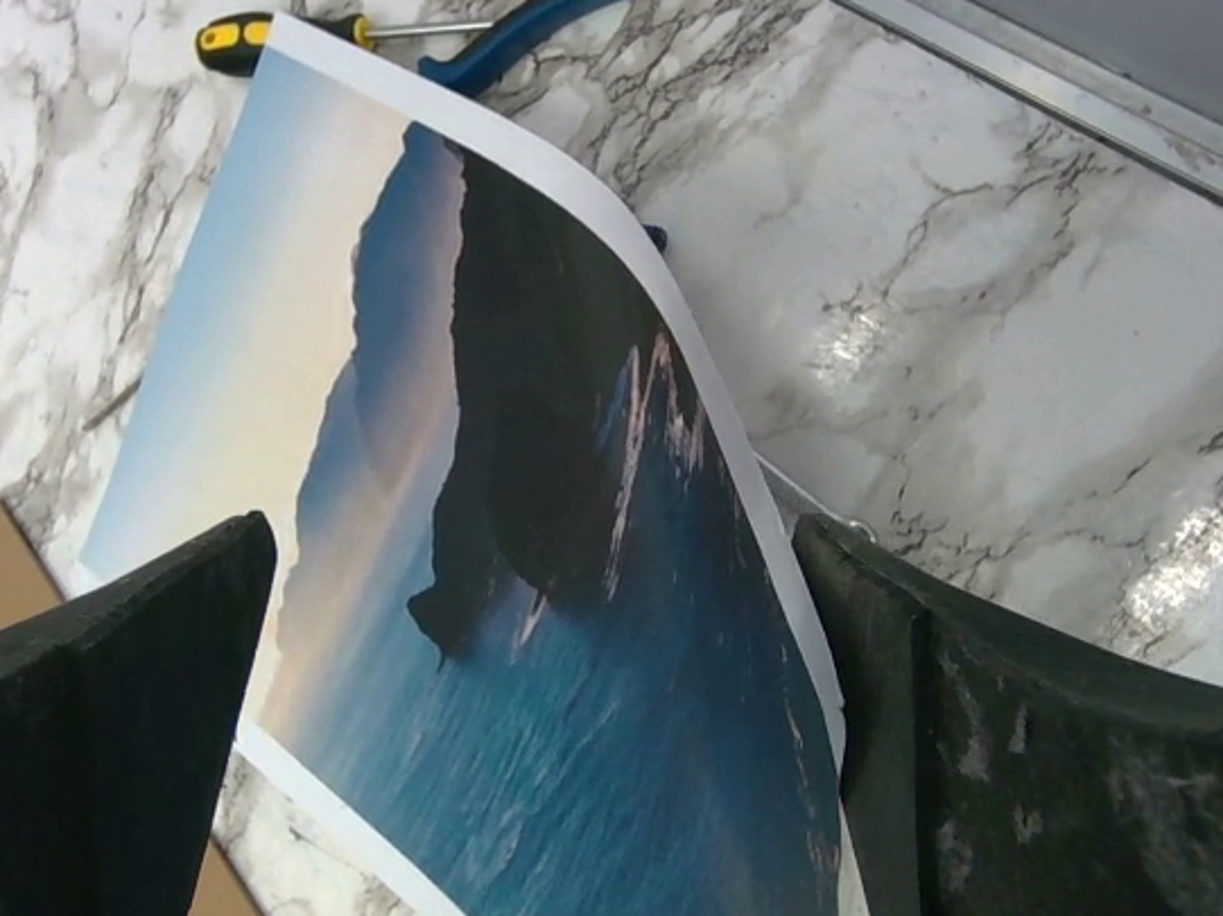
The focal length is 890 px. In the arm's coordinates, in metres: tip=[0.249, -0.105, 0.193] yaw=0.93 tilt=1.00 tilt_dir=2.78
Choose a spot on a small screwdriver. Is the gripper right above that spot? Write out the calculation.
Small screwdriver: at (229, 41)
Where the gripper would land: (747, 509)
Offset right in the picture ≈ -0.211 m
Offset up in the picture ≈ 0.203 m
Picture right, in the arm's axes = (cos(yaw), sin(yaw)) = (cos(0.93), sin(0.93)) = (0.598, 0.802)
Picture up, in the arm's axes = (-sin(yaw), cos(yaw)) = (-0.802, 0.598)
Move = offset right × picture right + offset up × picture up = -0.211 × (0.598, 0.802) + 0.203 × (-0.802, 0.598) = (-0.289, -0.048) m
New position = tip + move = (0.249, -0.105) + (-0.289, -0.048) = (-0.040, -0.153) m
Distance to move = √((-0.289)² + (-0.048)²) = 0.293 m
Lined up (within 0.02 m)? 0.293 ≥ 0.02, so no
